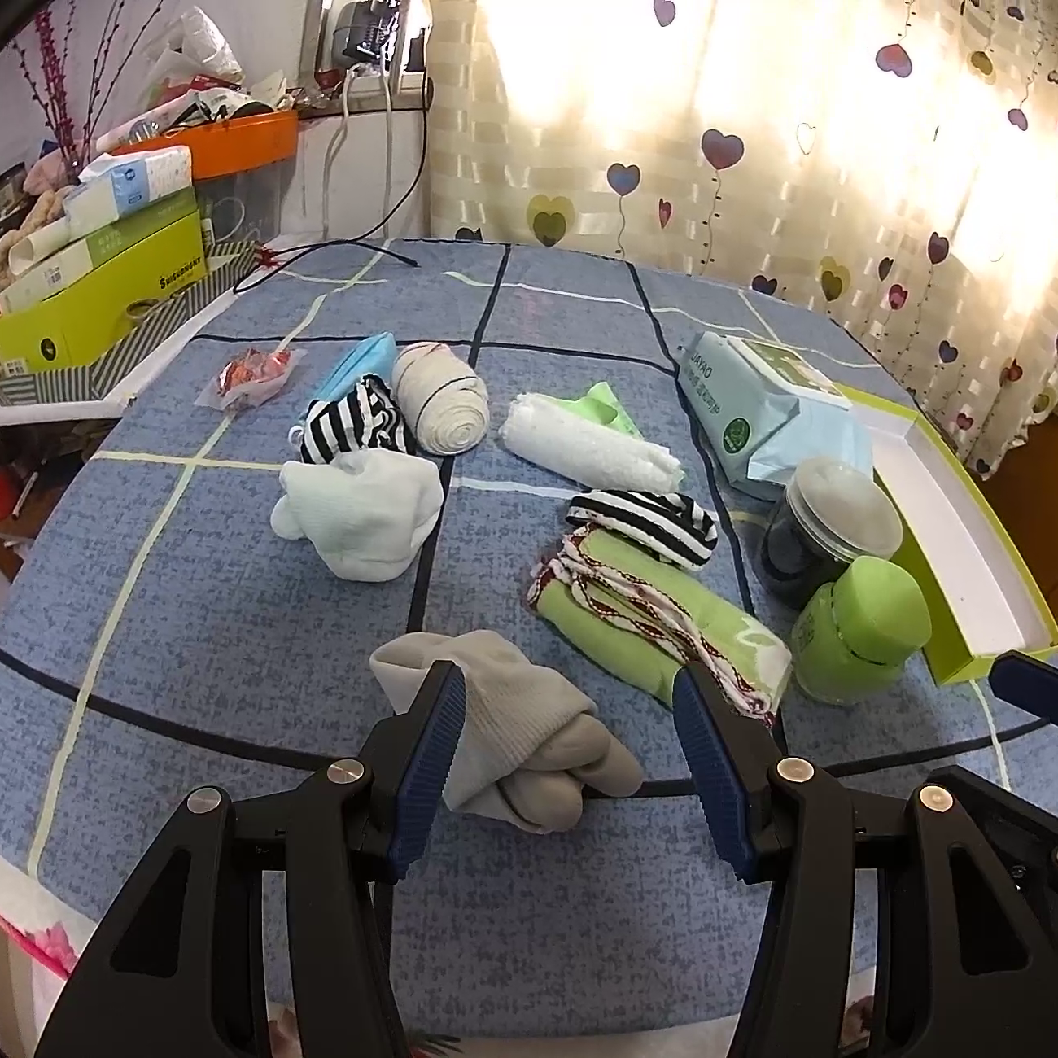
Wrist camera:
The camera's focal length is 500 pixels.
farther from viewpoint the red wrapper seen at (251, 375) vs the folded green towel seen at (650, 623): red wrapper
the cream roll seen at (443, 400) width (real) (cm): 5
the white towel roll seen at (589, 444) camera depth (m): 0.26
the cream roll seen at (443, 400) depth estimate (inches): 10
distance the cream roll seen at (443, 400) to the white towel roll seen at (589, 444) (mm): 83
